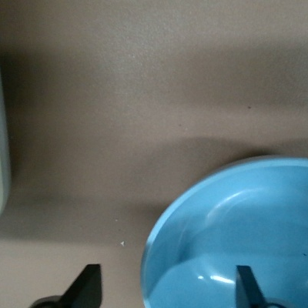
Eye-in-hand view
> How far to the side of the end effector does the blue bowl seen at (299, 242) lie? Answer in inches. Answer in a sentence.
With respect to the gripper tips, the lateral displacement of the blue bowl seen at (299, 242) is 3 in right.
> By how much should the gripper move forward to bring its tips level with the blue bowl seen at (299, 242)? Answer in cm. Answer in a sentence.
For the fingertips to be even with the blue bowl seen at (299, 242), the arm must advance 2 cm.
